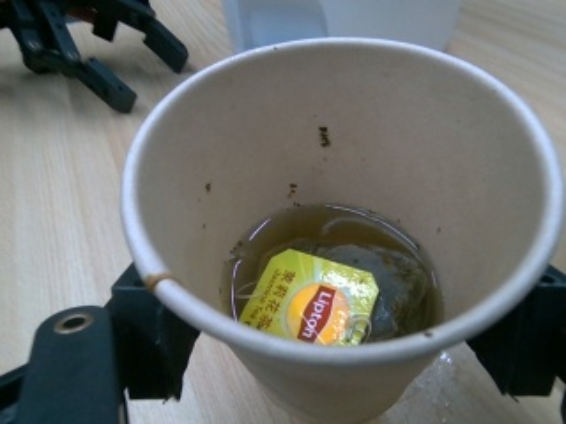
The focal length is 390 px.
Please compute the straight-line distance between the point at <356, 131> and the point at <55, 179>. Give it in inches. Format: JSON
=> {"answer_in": 9}
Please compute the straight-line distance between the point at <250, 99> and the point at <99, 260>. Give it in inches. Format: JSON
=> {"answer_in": 6}
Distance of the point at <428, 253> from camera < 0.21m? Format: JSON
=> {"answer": true}
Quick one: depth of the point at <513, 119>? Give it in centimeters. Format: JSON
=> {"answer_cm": 6}
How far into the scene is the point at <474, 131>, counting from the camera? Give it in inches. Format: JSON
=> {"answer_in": 3}
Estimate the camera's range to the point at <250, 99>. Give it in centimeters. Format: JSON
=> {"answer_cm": 9}
